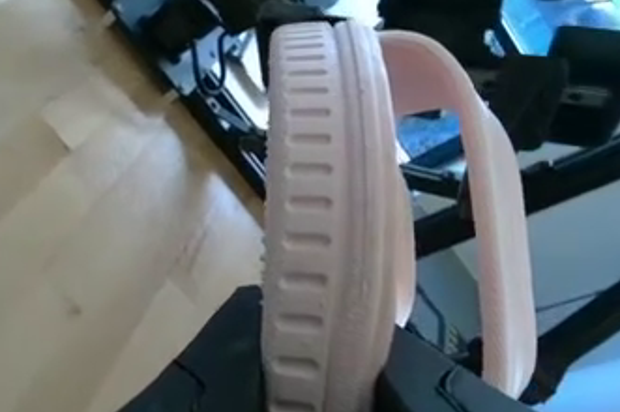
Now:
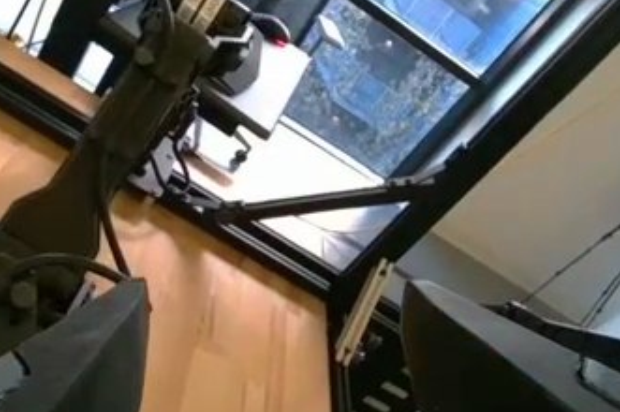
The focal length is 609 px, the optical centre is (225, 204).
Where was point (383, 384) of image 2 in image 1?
hidden
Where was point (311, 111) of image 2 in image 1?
hidden
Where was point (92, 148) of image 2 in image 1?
moved
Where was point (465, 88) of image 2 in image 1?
hidden
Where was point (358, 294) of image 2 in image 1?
hidden
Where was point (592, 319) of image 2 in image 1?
hidden
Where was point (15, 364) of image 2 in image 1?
on the gripper
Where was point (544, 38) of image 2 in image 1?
out of view
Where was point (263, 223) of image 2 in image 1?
hidden
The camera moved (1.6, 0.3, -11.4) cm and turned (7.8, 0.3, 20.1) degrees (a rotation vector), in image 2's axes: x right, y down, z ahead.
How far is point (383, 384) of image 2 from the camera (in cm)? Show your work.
Match in image 1: hidden, so can't triangulate
Depth by eye ≈ 93.7 cm
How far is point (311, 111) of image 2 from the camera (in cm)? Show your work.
Match in image 1: hidden, so can't triangulate
Depth by eye ≈ 363.0 cm
